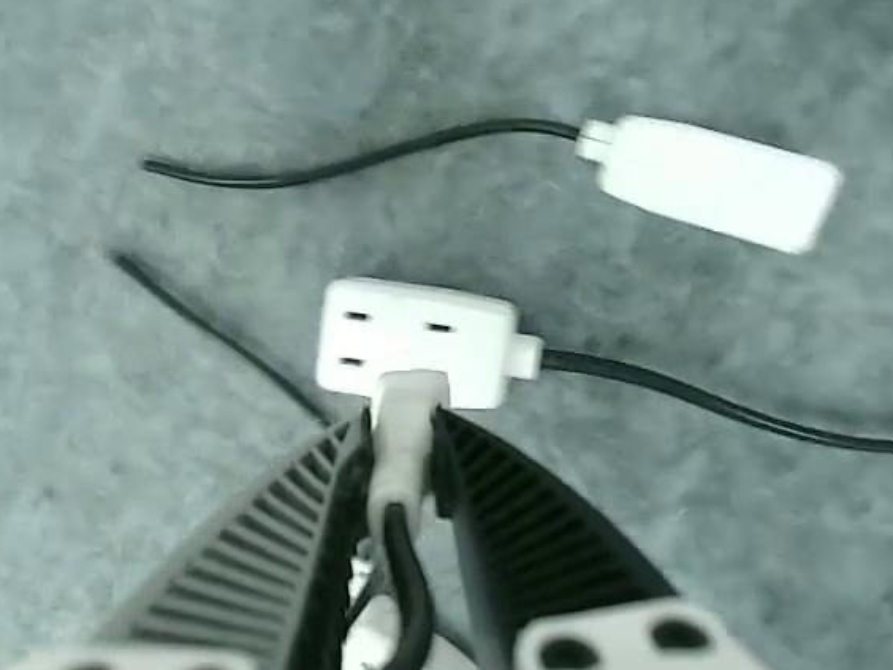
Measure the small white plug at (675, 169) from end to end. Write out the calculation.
True span ≈ 5.9 cm
Endpoints: (579, 142), (827, 213)
Span in the image = sqrt((827 - 579)^2 + (213 - 142)^2) = 258 px
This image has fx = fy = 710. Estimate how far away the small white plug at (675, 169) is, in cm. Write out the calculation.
Depth = focal length * true span / span in the image = 710 * 5.9 / 258 = 16.2 cm
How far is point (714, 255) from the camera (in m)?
0.188
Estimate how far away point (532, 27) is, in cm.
19.4
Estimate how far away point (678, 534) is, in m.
0.195
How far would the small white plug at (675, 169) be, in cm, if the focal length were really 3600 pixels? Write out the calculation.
Depth = focal length * true span / span in the image = 3600 * 5.9 / 258 = 82.3 cm
